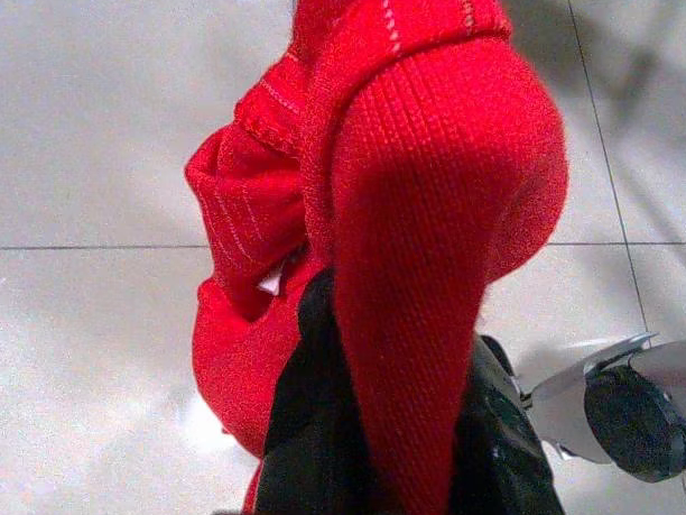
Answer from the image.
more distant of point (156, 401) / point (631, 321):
Point (631, 321).
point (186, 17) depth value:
736 mm.
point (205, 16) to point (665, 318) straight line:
895 mm.
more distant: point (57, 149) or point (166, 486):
Point (57, 149).
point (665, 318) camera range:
715 mm.
